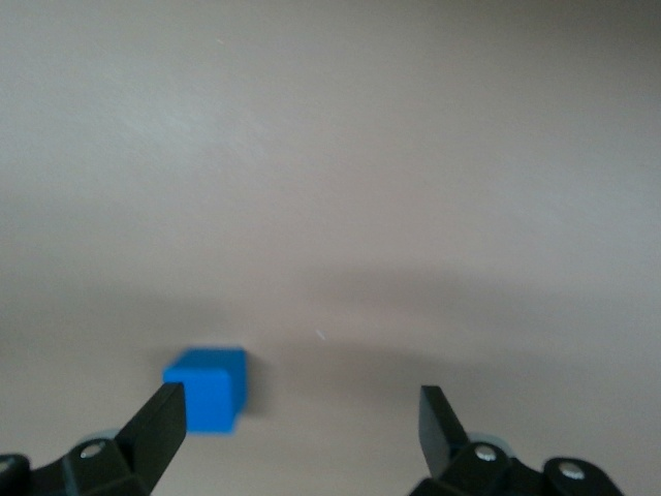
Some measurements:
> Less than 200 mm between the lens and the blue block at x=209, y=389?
no
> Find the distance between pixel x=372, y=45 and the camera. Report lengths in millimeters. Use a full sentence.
The estimated depth of pixel x=372, y=45 from the camera is 310 mm.
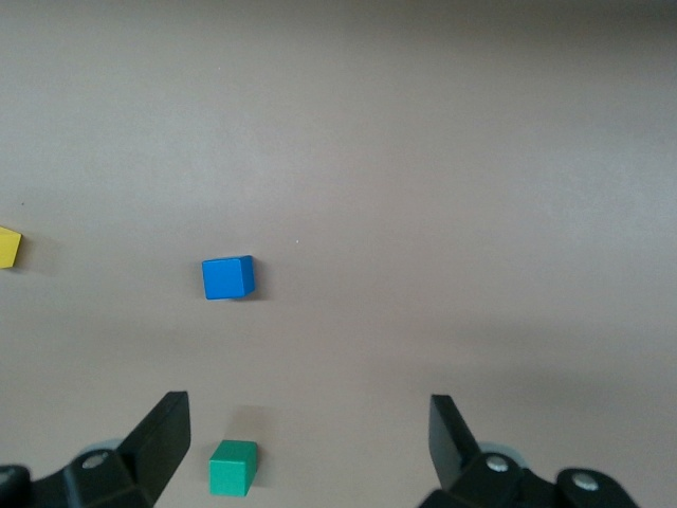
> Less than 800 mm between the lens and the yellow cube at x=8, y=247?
yes
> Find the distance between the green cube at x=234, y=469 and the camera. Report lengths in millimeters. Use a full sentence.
The estimated depth of the green cube at x=234, y=469 from the camera is 527 mm.
